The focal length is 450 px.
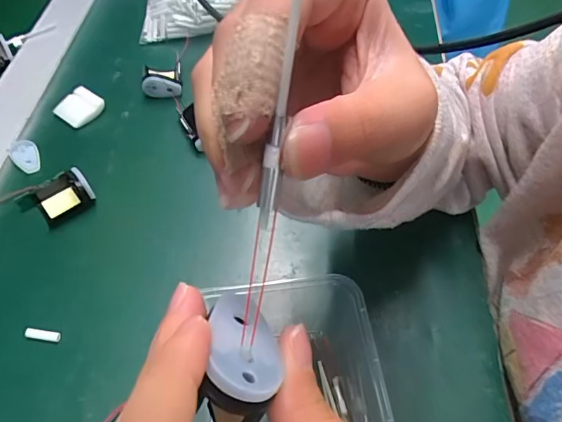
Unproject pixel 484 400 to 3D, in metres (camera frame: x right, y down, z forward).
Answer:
(0.128, 0.120, 0.282)

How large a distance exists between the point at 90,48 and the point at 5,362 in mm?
320

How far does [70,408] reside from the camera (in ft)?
0.917

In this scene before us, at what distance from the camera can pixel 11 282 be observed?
0.318 metres

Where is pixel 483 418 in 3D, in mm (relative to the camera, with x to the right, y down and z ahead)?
(125, 128, 276)

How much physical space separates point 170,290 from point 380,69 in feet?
0.817

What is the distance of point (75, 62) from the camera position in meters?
0.447

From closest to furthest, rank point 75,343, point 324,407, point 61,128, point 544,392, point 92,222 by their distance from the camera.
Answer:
point 324,407 < point 544,392 < point 75,343 < point 92,222 < point 61,128

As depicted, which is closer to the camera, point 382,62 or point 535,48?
point 382,62

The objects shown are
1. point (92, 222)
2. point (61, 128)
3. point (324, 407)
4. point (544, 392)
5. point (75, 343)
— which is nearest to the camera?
point (324, 407)

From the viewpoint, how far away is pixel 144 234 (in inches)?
13.97

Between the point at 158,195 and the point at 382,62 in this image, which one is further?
the point at 158,195

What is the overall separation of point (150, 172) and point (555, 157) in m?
0.302

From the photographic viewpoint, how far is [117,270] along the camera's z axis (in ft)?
1.100

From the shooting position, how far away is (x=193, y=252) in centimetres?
35.2

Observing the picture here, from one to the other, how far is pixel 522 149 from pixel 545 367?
0.419 ft

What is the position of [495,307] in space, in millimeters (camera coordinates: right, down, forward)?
(151, 68, 316)

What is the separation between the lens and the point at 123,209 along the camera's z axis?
1.200 feet

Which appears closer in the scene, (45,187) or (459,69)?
(459,69)

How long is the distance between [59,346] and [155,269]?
0.082m

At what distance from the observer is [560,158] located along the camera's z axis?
249 millimetres

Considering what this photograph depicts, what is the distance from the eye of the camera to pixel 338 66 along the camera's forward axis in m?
0.145

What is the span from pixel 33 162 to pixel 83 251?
0.106 m
